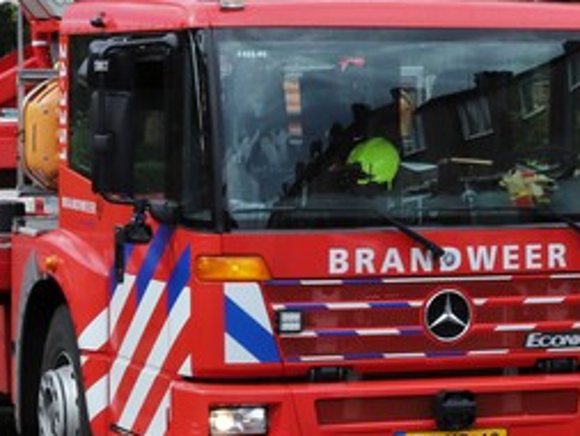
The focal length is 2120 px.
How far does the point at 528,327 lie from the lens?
31.2 feet

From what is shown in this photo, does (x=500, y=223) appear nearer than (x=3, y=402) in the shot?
Yes

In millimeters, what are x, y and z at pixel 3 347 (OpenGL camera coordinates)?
(-1606, -726, -11862)

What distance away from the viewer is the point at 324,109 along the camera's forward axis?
9.28 meters

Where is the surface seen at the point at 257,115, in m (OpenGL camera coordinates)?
(-0.14, 0.44, -9.24)

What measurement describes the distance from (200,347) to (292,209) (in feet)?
2.34

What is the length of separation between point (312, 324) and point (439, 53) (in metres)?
1.37

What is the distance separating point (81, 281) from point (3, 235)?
63.2 inches

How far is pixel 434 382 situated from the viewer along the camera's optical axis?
369 inches

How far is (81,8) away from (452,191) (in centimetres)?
237

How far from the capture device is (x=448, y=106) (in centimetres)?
946

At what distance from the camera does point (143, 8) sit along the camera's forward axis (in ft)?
32.3

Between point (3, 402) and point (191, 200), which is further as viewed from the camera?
point (3, 402)

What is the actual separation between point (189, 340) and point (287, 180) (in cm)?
82

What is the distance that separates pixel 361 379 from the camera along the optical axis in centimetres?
931

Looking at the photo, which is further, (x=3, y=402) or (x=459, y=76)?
(x=3, y=402)

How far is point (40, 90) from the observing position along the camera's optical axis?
11723 mm

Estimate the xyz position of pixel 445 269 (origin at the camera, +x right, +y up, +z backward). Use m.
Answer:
(0.68, -0.23, -9.29)

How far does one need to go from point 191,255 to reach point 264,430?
2.68 ft

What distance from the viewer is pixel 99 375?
997cm

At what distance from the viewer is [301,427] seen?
914 centimetres
